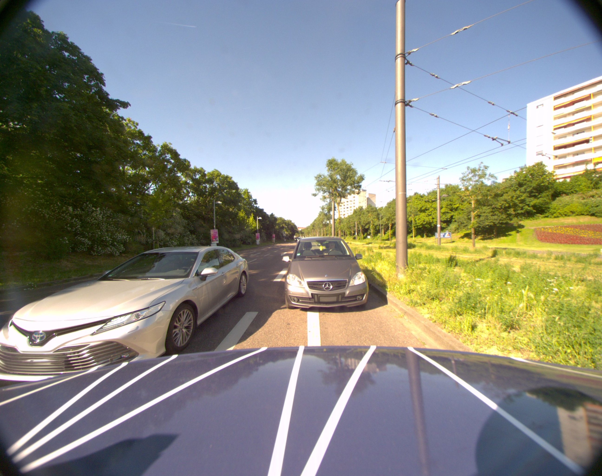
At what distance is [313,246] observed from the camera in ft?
18.2

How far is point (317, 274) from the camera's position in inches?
175

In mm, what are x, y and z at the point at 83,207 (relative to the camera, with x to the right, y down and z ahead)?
(-15772, -2350, 15279)

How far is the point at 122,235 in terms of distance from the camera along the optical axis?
16887 mm

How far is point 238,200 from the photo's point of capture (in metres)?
29.8

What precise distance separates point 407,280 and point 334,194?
12.9m

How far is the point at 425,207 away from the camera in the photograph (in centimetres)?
4692

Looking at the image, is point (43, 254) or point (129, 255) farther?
point (129, 255)

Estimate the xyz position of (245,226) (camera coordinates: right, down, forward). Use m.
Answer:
(-10.88, -2.72, 40.26)

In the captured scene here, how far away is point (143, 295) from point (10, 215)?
49.9 feet

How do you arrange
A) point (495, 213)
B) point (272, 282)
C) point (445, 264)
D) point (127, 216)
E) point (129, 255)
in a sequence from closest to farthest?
point (272, 282)
point (445, 264)
point (129, 255)
point (127, 216)
point (495, 213)

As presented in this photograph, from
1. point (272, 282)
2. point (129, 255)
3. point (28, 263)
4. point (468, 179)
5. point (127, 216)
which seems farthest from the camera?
point (468, 179)

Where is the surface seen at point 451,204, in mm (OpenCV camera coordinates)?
(32498, -7761, 46103)

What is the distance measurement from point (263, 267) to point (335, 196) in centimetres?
916

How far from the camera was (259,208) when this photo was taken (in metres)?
60.9

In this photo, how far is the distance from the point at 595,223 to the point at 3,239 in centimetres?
5944

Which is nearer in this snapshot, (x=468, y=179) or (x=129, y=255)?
(x=129, y=255)

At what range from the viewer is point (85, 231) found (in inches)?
549

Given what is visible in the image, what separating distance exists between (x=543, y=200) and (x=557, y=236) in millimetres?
9297

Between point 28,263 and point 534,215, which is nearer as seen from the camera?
point 28,263

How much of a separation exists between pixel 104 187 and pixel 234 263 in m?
10.9

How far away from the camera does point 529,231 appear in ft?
108

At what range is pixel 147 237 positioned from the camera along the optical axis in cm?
2018
